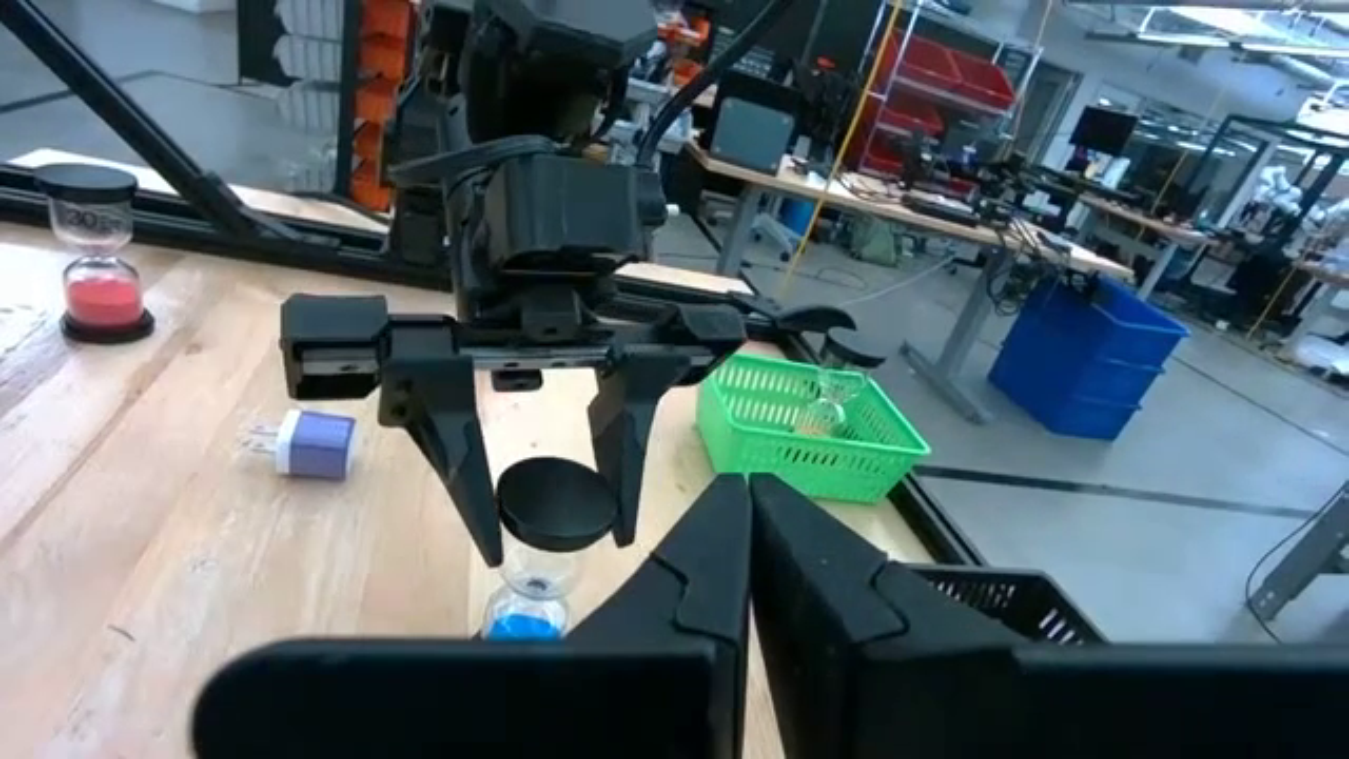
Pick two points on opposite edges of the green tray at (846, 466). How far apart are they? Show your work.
Physical size: about 16.4 cm
Opposite edges: (698, 409), (928, 453)
Size in pixels = sqrt((928 - 698)^2 + (453 - 409)^2) = 234 px
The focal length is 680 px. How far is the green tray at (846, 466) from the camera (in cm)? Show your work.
Distance from the camera = focal length * physical size / size in pixels = 680 * 16.4 / 234 = 47.7 cm
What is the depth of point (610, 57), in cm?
24.5
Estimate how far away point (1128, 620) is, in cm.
191.9
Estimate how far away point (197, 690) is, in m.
0.26
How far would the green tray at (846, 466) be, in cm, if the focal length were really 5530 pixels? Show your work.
Distance from the camera = focal length * physical size / size in pixels = 5530 * 16.4 / 234 = 387.6 cm
